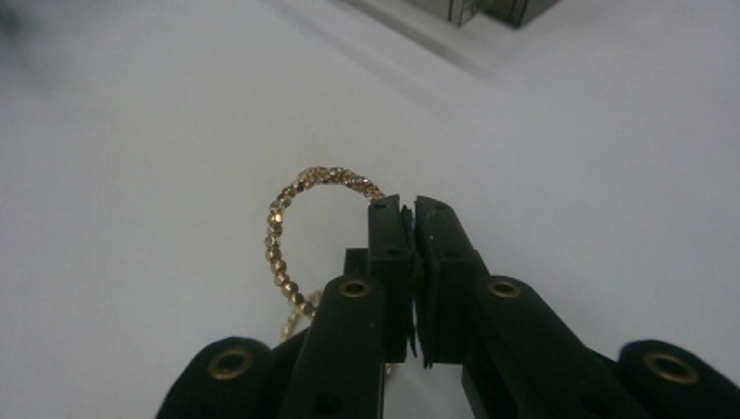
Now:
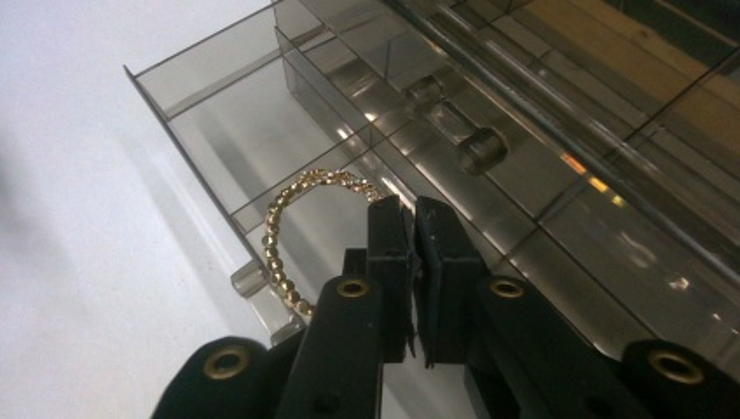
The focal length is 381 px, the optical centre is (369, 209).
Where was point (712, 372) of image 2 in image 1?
on the gripper
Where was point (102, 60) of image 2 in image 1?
out of view
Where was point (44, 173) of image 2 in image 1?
out of view
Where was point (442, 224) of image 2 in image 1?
on the gripper
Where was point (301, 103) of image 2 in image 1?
out of view
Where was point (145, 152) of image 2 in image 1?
out of view
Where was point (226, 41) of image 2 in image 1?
out of view
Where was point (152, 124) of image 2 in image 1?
out of view
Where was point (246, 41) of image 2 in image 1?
out of view
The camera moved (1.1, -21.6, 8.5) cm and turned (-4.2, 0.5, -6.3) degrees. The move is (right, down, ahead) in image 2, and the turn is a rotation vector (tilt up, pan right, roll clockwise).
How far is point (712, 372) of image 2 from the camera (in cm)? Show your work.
Match in image 1: it moves with the camera, so can't triangulate
Estimated depth ≈ 5.3 cm
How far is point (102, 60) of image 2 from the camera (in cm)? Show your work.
Match in image 1: out of view, so can't triangulate
Estimated depth ≈ 23.9 cm
